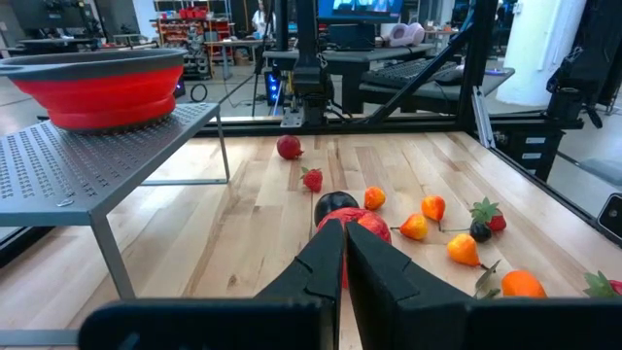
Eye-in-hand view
**Question:** Camera-to-strawberry at (312, 183) range? Measure in centimetres. Number only.
**Answer:** 54.3

**Question:** How far left/right must the TCP travel to sit in line with the strawberry at (312, 183)? Measure in centimetres. Number only. Use signs: + is right.
**Answer:** -1.4

